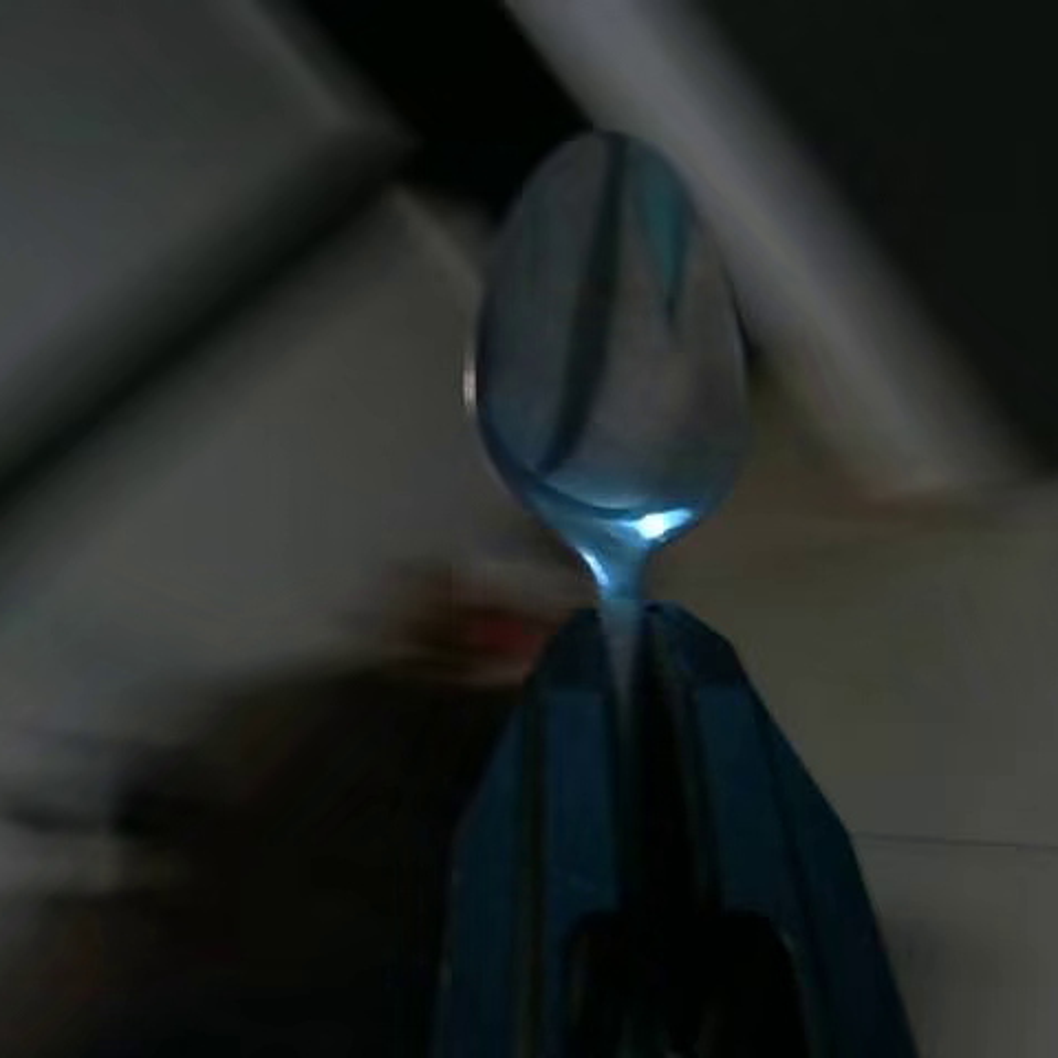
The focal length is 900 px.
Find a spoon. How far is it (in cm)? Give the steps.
Position in the image: (605, 375)
Edges: (501, 471), (740, 343)
Apparent span = √((740 - 501)² + (471 - 343)²) = 271 px
Actual span ≈ 4.2 cm
Depth = focal length · actual span / apparent span = 900 · 4.2 / 271 = 13.9 cm
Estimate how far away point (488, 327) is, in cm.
12.7
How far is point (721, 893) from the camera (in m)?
0.071
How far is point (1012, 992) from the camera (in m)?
0.818
